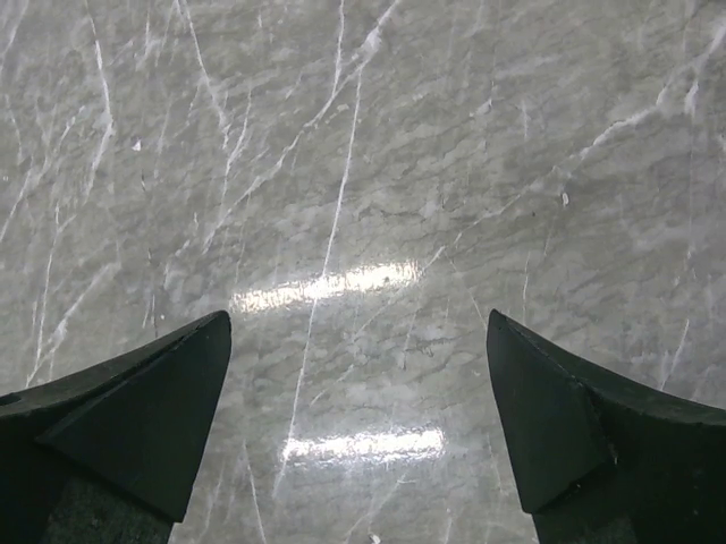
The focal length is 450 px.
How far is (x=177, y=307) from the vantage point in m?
0.376

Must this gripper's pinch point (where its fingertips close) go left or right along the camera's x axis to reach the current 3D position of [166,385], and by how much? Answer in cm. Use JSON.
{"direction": "left", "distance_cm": 4.3}

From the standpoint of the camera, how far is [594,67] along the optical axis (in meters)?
0.285

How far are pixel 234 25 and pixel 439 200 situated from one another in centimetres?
24.2

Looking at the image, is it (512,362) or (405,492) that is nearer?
(512,362)

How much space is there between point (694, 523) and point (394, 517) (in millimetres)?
283

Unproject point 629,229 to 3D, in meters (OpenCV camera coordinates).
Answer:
(0.158, -0.025, 0.272)

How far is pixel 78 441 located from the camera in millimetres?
75

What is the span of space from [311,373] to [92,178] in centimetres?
28.9

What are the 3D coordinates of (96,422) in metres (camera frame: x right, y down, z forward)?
(-0.049, 0.027, 0.079)

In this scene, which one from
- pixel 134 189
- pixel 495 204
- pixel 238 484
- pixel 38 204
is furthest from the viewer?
pixel 38 204

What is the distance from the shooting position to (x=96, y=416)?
79mm

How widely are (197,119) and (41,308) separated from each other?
24.3cm

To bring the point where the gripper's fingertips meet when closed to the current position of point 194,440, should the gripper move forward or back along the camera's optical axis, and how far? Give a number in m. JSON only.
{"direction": "back", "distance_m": 0.027}

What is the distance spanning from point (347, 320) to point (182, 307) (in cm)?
15.0

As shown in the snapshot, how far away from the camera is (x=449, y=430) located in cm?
29.7

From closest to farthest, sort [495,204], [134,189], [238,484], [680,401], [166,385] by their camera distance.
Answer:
[680,401], [166,385], [495,204], [238,484], [134,189]

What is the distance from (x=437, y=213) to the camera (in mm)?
311

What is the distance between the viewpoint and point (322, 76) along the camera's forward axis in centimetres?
34.8

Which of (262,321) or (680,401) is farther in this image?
(262,321)

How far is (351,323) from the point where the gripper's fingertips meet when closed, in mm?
177

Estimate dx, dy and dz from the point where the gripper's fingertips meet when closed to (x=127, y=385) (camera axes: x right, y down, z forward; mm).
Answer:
(-44, 5, -60)

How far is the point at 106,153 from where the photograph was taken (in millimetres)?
417

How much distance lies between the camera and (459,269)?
303mm

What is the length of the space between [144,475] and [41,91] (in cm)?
51.4

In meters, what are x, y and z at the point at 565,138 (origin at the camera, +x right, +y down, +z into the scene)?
(0.125, -0.085, 0.288)

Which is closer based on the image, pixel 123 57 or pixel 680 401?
pixel 680 401
